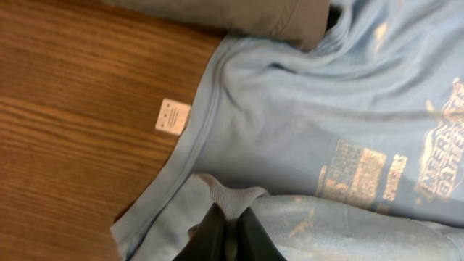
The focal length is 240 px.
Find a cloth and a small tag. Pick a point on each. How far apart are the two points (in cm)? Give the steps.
Cloth: at (328, 123), depth ≈ 20.9 cm
Small tag: at (175, 111), depth ≈ 19.8 cm
Gap in the image plane ≈ 13.4 cm
Depth gap = 20.9 − 19.8 = 1.1 cm
Total distance = √(gap in the image plane² + depth gap²) = √(13.4² + 1.1²) = 13.4 cm
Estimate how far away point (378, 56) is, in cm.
20.4
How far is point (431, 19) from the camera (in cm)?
20.8
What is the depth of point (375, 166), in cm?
21.7
